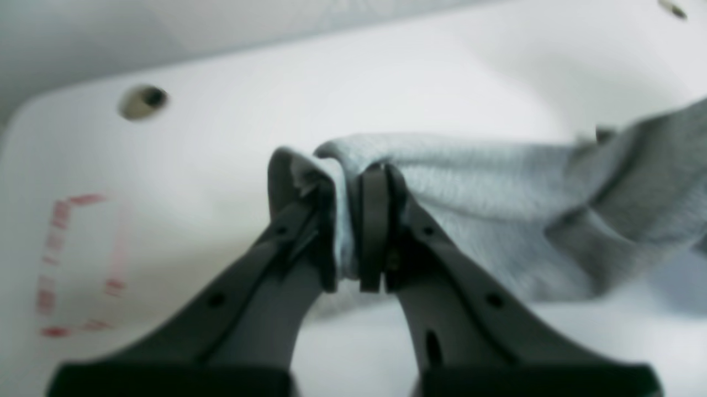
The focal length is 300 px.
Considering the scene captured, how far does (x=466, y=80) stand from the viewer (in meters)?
0.412

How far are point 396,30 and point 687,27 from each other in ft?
1.402

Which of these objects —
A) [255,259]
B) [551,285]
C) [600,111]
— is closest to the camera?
[255,259]

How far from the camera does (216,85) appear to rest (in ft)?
1.501

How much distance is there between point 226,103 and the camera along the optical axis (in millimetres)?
431

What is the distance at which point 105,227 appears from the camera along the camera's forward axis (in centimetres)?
33.9

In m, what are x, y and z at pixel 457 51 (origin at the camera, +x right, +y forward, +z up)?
(0.146, 0.449, 0.226)

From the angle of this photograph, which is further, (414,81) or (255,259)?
(414,81)

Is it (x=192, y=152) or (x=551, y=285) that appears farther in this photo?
(x=192, y=152)

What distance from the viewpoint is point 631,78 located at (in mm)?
383

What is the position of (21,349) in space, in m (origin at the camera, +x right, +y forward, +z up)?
(-0.323, 0.278, -0.142)

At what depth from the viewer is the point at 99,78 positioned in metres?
0.481

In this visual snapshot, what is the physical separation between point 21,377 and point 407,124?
46.5 cm

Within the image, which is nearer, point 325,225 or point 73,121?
point 325,225

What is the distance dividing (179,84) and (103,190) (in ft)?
0.661

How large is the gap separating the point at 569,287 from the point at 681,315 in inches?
3.85

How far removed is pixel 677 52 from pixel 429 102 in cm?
35.2

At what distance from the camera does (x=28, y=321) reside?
0.291 m

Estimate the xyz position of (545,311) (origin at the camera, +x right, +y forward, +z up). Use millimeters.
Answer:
(149, 239, -88)

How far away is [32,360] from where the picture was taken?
0.892 ft

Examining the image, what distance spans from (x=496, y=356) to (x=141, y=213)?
15.81 inches

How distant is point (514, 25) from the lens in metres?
0.472

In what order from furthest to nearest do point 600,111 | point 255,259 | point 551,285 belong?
point 600,111
point 551,285
point 255,259
